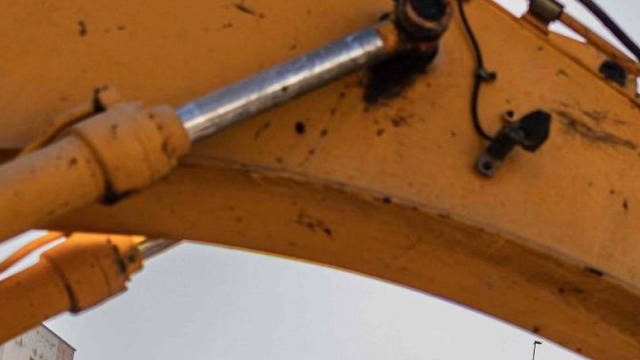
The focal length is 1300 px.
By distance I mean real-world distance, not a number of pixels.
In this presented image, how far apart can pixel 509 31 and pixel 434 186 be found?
637 millimetres

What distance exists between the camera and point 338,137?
3.73 m

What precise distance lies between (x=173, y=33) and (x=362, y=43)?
0.56 m

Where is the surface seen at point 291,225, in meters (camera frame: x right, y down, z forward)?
(-0.08, 0.14, 3.88)

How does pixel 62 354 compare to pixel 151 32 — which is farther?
pixel 62 354

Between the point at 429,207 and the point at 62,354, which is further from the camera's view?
the point at 62,354

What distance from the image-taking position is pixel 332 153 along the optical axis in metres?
3.72

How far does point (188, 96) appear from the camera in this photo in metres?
3.79

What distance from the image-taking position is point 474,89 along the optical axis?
3889 mm

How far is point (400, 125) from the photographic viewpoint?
379 cm

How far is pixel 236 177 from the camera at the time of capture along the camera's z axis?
3.70 m

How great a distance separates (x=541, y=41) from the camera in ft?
13.4

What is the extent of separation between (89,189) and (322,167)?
66cm

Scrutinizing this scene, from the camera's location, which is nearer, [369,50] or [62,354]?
[369,50]

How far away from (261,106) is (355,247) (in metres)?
0.60

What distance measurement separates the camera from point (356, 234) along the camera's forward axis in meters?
3.87

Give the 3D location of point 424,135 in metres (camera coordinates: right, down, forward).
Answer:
(0.31, -0.13, 3.80)

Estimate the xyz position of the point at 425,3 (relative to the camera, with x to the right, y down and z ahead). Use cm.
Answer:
(30, -51, 376)

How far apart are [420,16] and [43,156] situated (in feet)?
3.68

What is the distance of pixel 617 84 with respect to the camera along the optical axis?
4121 millimetres

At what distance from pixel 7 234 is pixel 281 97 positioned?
2.63 ft
